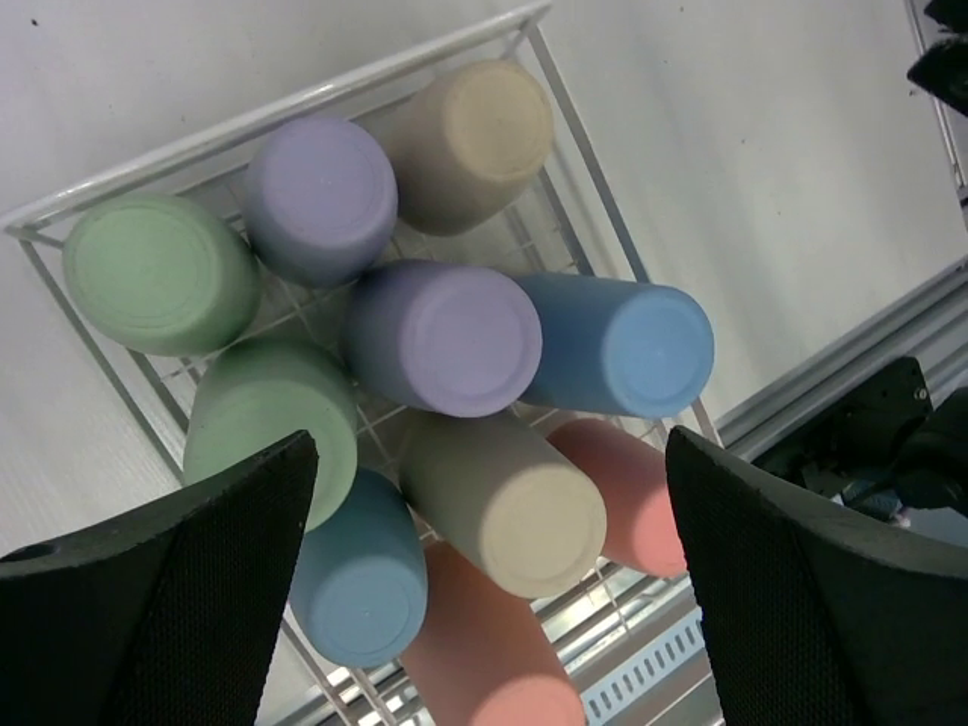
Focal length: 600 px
The true width of the beige cup @ (495, 490) is 0.06 m.
Of the blue cup @ (357, 596) and the green cup @ (159, 273), the more remote from the camera is the blue cup.
Straight-line distance, the beige cup @ (495, 490) to the green cup @ (159, 273): 0.15 m.
